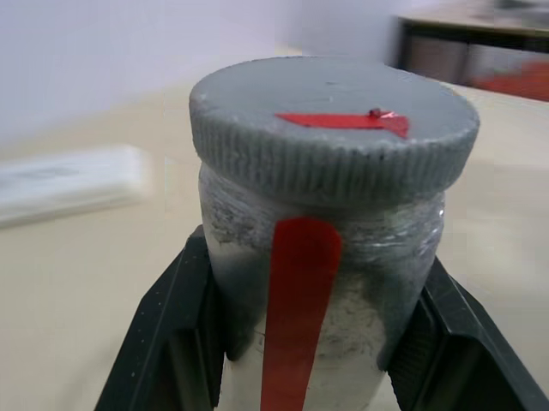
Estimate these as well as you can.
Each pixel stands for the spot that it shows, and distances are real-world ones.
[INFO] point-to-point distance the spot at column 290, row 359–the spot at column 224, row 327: 16 mm
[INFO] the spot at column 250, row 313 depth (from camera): 61 mm
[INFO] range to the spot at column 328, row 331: 59 mm
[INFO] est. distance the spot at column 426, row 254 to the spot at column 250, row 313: 33 mm
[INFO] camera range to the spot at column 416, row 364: 64 mm
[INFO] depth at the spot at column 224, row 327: 71 mm
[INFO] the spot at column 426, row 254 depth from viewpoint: 58 mm
